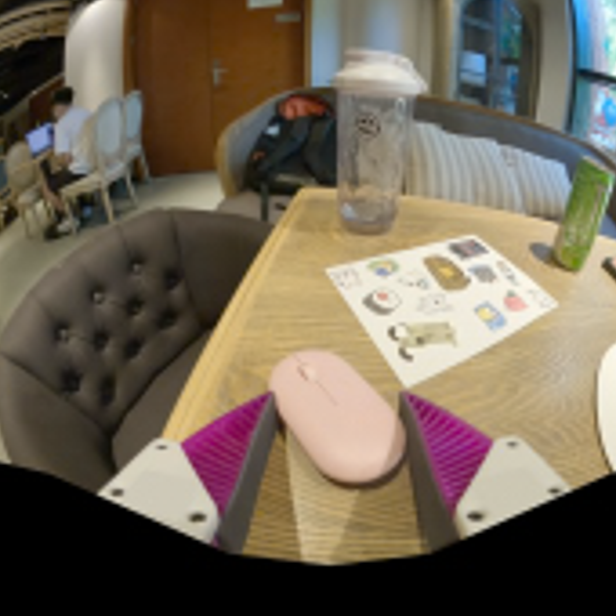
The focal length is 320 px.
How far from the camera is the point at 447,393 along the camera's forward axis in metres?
0.210

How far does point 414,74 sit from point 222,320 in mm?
320

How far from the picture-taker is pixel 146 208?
7.606ft

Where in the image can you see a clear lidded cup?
[375,135]

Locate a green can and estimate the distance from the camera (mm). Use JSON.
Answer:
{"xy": [585, 215], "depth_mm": 259}

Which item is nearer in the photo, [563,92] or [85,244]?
[85,244]

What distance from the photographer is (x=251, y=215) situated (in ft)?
3.080

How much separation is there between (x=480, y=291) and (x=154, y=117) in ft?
11.194

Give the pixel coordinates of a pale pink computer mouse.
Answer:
[335,418]

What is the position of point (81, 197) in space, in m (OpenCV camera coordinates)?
(-2.017, -0.895, 2.108)

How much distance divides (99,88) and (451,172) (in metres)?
3.402

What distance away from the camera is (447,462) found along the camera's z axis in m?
0.094

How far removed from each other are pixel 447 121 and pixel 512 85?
1609 millimetres

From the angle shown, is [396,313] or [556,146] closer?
[396,313]

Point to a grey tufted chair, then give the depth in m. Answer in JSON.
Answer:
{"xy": [99, 309], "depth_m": 0.451}

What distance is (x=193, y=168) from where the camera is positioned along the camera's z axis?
113.06 inches

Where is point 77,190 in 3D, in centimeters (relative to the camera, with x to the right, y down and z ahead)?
(-175.5, -81.6, 176.8)

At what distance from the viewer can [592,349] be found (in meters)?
0.216

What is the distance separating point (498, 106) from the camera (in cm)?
185.2

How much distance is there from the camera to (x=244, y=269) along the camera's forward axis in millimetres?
583

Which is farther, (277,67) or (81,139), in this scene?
(277,67)

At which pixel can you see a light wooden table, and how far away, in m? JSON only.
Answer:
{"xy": [288, 309], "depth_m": 0.281}
